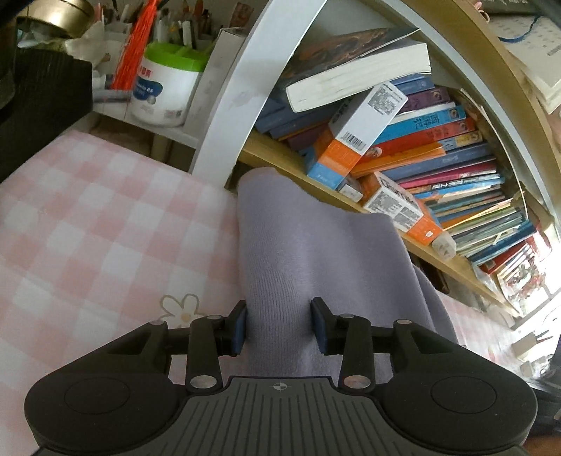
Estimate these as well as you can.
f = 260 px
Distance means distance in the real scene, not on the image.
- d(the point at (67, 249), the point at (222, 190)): 16.8 centimeters
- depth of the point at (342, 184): 30.8 centimeters
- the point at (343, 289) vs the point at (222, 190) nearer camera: the point at (343, 289)
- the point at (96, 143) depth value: 21.7 centimeters
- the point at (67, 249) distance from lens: 13.9 centimeters
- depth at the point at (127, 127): 30.6 centimeters
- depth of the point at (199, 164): 25.7 centimeters
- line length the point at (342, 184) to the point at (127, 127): 31.3 centimeters
